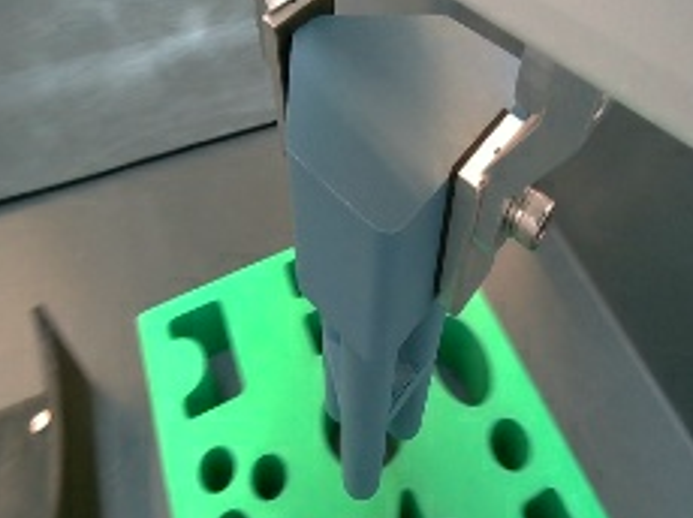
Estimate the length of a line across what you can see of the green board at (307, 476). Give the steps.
True span ≈ 24.0 cm
Opposite edges: (168, 502), (560, 431)
Apparent span = √((560 - 168)² + (502 - 431)²) = 398 px
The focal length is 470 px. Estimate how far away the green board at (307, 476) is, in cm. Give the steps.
Distance = focal length · true span / apparent span = 470 · 24.0 / 398 = 28.3 cm
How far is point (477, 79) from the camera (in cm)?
12.9
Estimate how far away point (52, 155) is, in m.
0.437
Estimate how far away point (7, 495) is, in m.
0.311
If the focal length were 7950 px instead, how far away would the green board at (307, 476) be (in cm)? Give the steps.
Distance = focal length · true span / apparent span = 7950 · 24.0 / 398 = 479.4 cm
